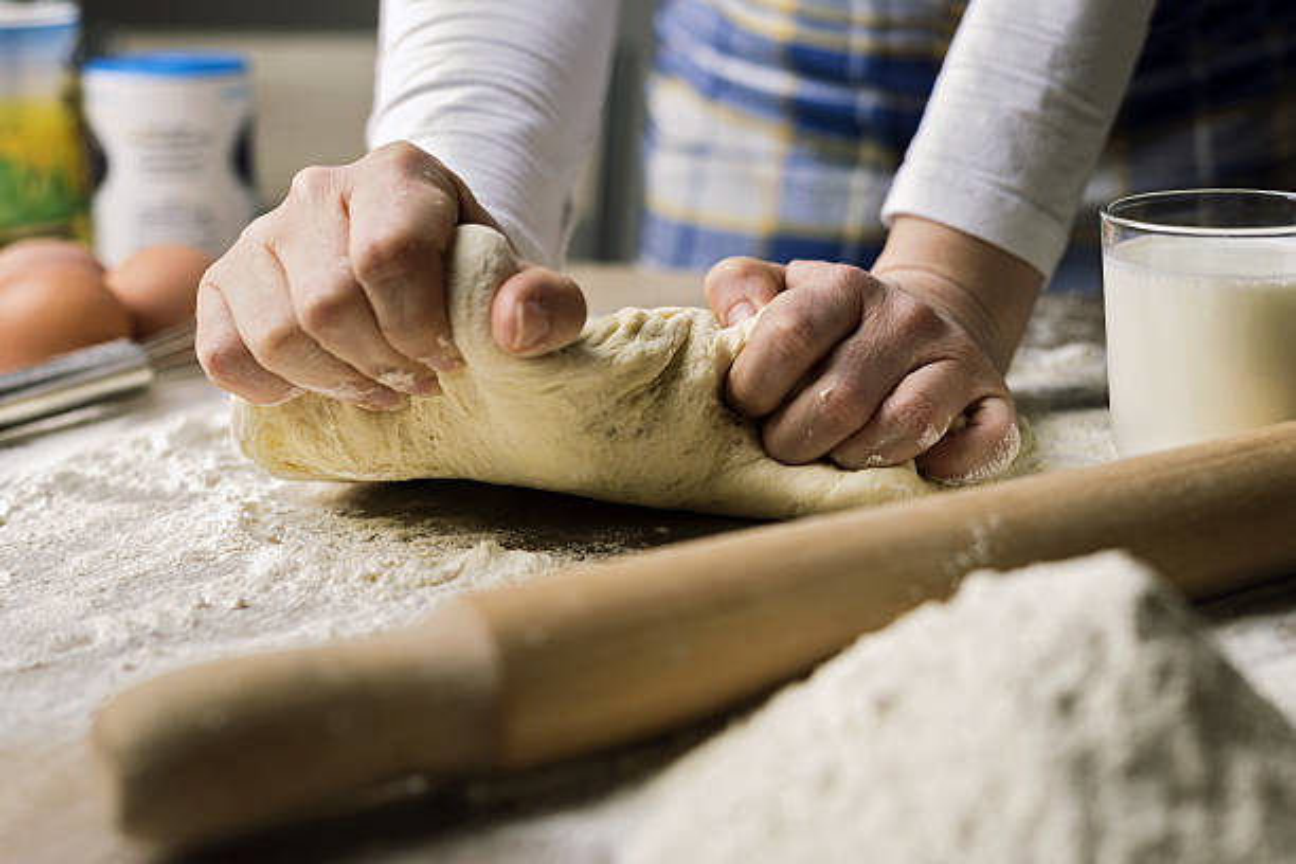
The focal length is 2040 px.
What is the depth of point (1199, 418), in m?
0.679
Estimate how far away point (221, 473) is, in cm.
72.7
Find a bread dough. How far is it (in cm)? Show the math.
Position in the image: (570, 416)
Opposite edges: (240, 403), (926, 486)
Span in pixels = sqrt((926 - 240)^2 + (486 - 403)^2) = 691 px
Actual span ≈ 22.2 cm
Distance = focal length * actual span / span in pixels = 2040 * 22.2 / 691 = 65.5 cm
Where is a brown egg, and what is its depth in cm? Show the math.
Position in the image: (159, 286)
Opposite edges: (128, 310), (204, 253)
Span in pixels = sqrt((204 - 128)^2 + (310 - 253)^2) = 95 px
Actual span ≈ 4.2 cm
Distance = focal length * actual span / span in pixels = 2040 * 4.2 / 95 = 90.2 cm
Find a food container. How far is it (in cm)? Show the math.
Position in the image: (168, 151)
Opposite edges: (166, 242), (172, 51)
Span in pixels = sqrt((172 - 166)^2 + (242 - 51)^2) = 191 px
Actual span ≈ 9.7 cm
Distance = focal length * actual span / span in pixels = 2040 * 9.7 / 191 = 103.6 cm
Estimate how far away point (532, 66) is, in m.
0.782
